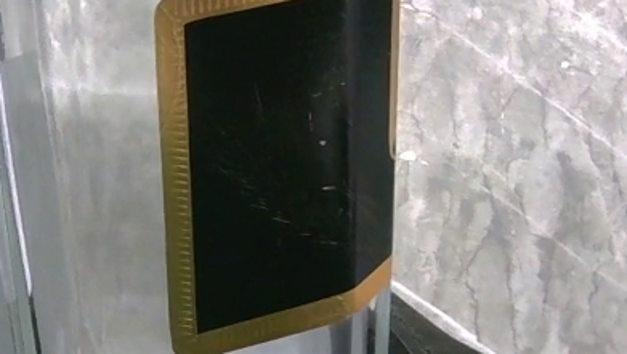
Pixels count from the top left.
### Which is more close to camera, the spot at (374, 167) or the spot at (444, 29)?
spot at (374, 167)

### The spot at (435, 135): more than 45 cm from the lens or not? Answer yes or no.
No

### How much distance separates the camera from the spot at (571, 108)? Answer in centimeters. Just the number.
23.4

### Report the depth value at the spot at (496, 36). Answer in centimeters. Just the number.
23.6

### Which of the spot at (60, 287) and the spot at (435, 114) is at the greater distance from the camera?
spot at (435, 114)

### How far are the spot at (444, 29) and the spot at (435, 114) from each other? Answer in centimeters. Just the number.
2.8

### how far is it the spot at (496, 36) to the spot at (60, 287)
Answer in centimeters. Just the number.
17.9

